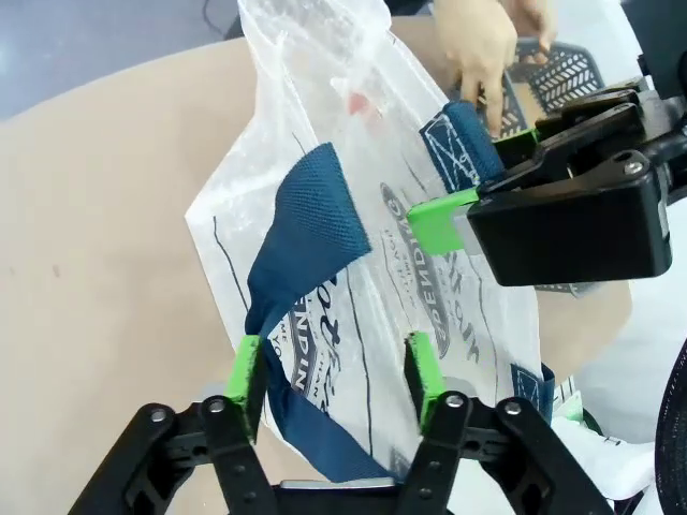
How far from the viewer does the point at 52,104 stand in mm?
317

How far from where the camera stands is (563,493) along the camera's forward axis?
0.066 meters

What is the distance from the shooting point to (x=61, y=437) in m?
0.309

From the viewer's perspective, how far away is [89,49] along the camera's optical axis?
1077 millimetres

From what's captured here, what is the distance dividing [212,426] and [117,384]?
324mm

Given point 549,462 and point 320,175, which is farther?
point 320,175

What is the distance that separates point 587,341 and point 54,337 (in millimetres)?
750

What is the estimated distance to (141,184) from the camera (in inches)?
13.94

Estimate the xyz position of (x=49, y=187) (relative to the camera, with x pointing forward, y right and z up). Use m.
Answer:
(0.319, -0.305, 0.079)

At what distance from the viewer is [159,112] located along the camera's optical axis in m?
0.361

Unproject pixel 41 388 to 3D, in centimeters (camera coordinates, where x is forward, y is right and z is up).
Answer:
(30.6, -31.8, -13.3)

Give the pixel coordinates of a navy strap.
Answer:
(306,230)

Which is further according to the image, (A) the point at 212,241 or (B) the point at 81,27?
(B) the point at 81,27

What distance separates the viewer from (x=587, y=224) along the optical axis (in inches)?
3.41

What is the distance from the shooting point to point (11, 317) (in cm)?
29.8

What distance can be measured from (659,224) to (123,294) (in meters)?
0.404

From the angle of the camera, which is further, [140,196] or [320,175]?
[140,196]

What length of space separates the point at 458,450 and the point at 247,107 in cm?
39.8
